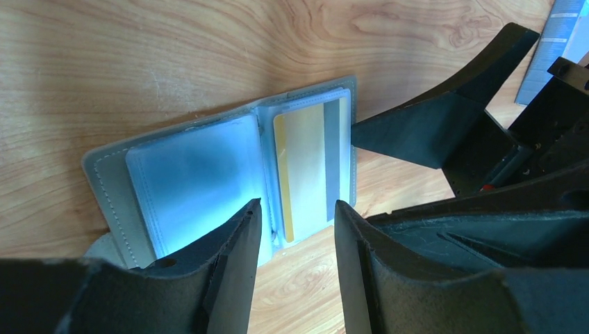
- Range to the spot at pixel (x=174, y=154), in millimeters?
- 129 mm
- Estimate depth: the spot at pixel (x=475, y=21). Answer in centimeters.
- 27.7 cm
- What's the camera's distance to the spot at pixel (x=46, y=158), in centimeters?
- 11.1 cm
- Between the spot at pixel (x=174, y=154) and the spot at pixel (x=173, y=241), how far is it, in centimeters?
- 4.3 cm
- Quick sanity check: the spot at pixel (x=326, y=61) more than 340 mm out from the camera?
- Nope
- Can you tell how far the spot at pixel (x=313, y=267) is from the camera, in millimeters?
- 245 mm
